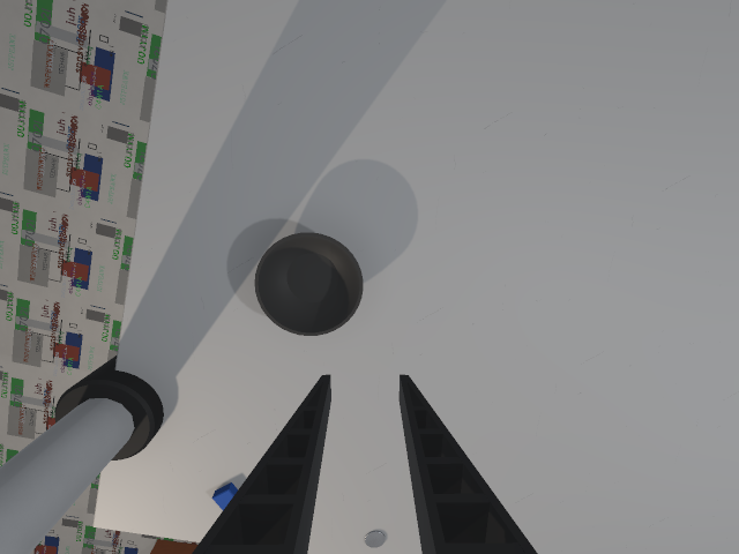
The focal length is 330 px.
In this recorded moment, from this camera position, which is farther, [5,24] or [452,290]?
[5,24]

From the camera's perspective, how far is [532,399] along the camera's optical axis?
1.215 ft

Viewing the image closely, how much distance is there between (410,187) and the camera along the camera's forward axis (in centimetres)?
30.6

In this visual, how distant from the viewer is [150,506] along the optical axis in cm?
36.6

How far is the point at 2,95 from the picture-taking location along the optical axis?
0.96 metres

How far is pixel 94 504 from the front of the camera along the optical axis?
1312mm

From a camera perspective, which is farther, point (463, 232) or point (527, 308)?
point (527, 308)

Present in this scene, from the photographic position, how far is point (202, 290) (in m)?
0.31

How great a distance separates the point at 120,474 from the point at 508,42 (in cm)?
56.7

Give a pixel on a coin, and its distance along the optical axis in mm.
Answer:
(374, 539), 398 mm

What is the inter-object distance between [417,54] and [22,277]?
1.44 meters

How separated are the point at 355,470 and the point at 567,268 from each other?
316 mm

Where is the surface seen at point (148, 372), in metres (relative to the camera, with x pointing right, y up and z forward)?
(-0.219, -0.094, 0.329)

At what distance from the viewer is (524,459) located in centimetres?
38.9

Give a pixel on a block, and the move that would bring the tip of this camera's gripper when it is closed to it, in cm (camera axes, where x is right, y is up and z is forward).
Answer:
(224, 495), offset (-15.4, -19.1, 22.6)

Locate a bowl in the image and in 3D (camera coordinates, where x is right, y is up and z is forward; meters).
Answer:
[308, 284], at (-0.058, -0.007, 0.316)

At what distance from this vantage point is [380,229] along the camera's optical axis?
313mm

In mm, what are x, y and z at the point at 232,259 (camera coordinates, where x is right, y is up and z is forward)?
(-127, 17, 309)

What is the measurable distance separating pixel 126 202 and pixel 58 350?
0.59 metres

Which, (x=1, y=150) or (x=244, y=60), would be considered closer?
(x=244, y=60)
